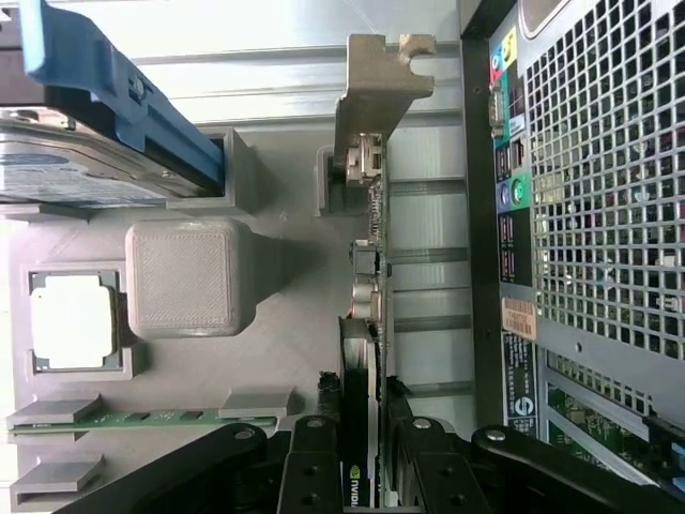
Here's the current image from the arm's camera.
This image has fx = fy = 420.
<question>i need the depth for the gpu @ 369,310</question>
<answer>0.154 m</answer>
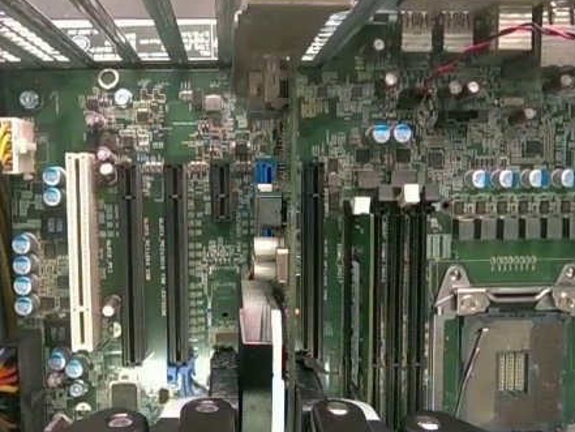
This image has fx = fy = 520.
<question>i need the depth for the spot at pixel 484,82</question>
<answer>0.241 m</answer>
